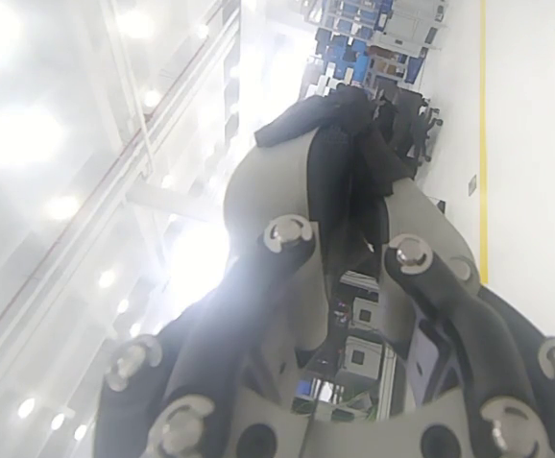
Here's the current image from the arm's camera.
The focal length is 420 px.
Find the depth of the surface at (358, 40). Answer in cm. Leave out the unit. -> 685.1
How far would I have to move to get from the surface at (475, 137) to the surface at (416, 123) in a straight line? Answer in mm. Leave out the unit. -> 1435
